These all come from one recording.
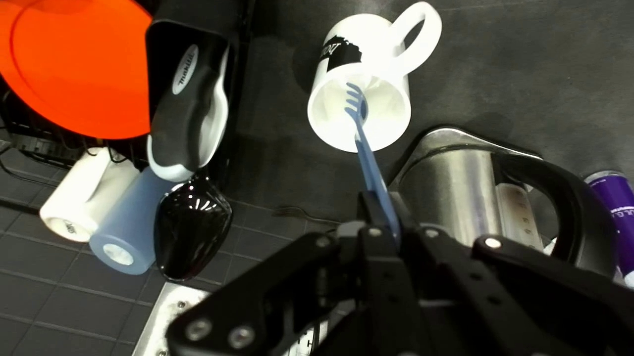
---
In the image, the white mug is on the left.
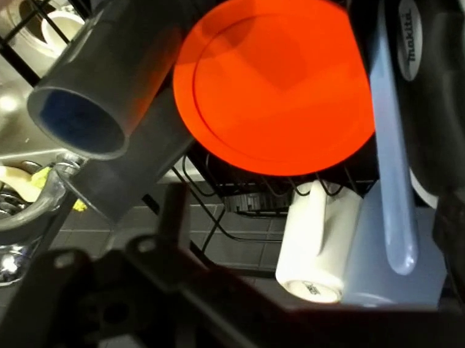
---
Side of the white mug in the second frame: right.
